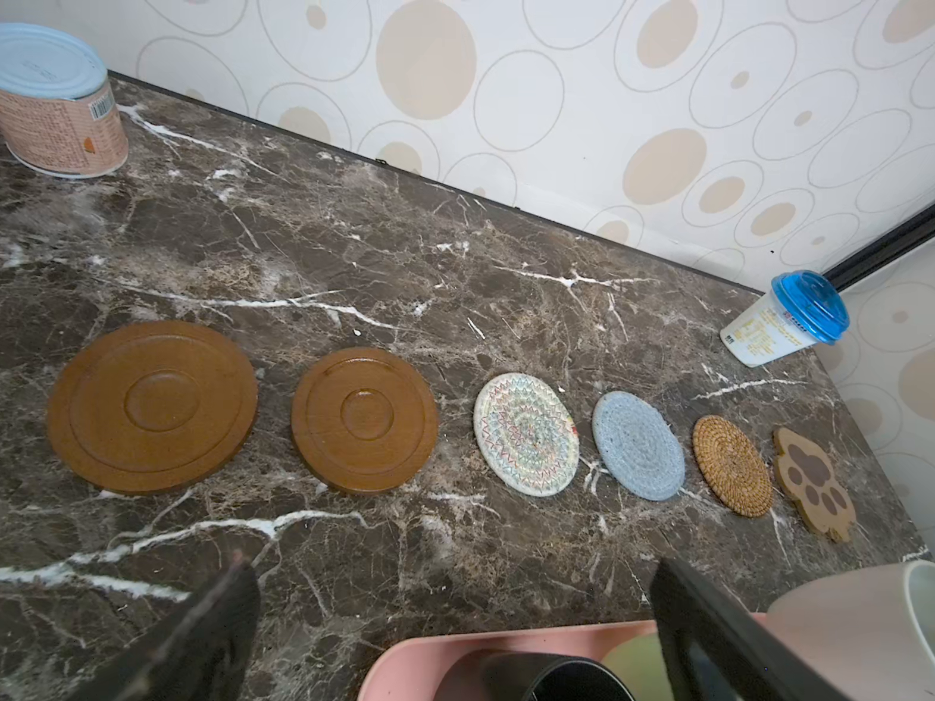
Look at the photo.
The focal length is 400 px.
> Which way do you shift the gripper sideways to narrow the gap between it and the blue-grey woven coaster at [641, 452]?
Right
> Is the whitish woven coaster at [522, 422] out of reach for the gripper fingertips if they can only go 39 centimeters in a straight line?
No
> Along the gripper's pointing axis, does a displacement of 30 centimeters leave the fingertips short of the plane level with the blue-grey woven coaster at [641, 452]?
No
